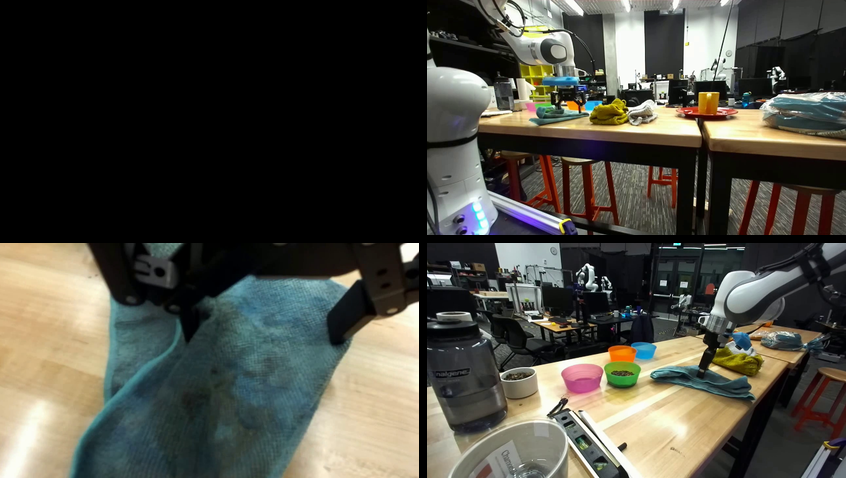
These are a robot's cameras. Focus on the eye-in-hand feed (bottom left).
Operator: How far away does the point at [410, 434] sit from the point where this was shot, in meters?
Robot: 0.147 meters
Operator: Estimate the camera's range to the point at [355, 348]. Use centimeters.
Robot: 16.9 centimeters
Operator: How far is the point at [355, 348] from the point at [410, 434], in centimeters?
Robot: 6.1 centimeters
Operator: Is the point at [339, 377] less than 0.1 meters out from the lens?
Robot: No
